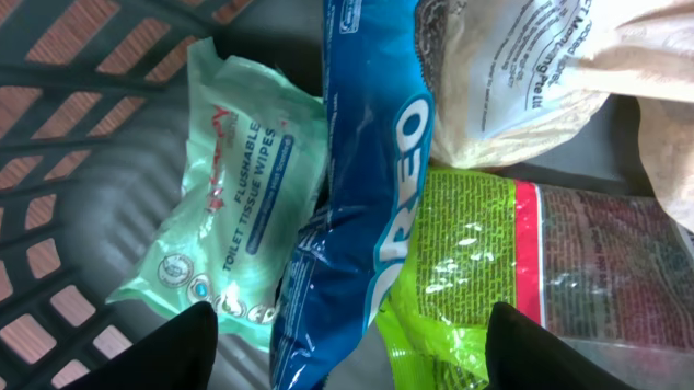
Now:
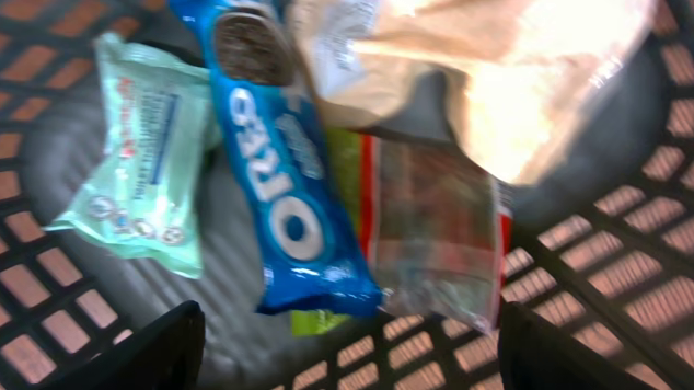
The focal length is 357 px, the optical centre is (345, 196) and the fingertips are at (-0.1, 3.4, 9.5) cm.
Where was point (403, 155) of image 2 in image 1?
[570, 205]
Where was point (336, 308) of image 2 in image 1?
out of view
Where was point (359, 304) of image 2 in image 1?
out of view
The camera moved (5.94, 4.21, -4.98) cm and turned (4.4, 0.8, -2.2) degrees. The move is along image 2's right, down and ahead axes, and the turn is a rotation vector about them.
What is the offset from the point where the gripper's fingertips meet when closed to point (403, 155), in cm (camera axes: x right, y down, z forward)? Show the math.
Match in image 1: (570, 205)
Lens distortion: small
With the camera's turn undone = (570, 205) rotated by (-4.4, -0.8, 2.2) degrees = (563, 241)
Shift in x = 563 − 403 = 160 px
Pixels from centre = 563 − 345 = 218 px
Depth = (focal length × move right − pixels from centre × move ahead) ÷ shift = (357 × 5.94 − 218 × (-4.98)) ÷ 160 = (2120.58 − (-1085.64)) ÷ 160 = 3206.22 ÷ 160 = 20.0 cm
Right of the camera = (x − centre x) × depth ÷ focal length = (403 − 345) × 20.0 ÷ 357 = 3.2 cm
Down from the camera = (y − centre y) × depth ÷ focal length = (155 − 196) × 20.0 ÷ 357 = -2.3 cm
Offset = (right, down, depth) − fingertips = (3.2, -2.3, 20.0) − (-0.1, 3.4, 9.5) = (3.3, -5.7, 10.5) cm
Is that point where the fingertips would close? no
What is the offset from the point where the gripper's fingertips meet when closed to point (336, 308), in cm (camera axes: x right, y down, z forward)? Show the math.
Match in image 1: out of view, so can't triangulate
Depth ≈ 17.0 cm
Right of the camera = (x − centre x) × depth ÷ focal length = (336 − 345) × 17.0 ÷ 357 = -0.4 cm
Down from the camera = (y − centre y) × depth ÷ focal length = (308 − 196) × 17.0 ÷ 357 = 5.3 cm
Offset = (right, down, depth) − fingertips = (-0.4, 5.3, 17.0) − (-0.1, 3.4, 9.5) = (-0.3, 1.9, 7.5) cm
Is that point where the fingertips would close? no
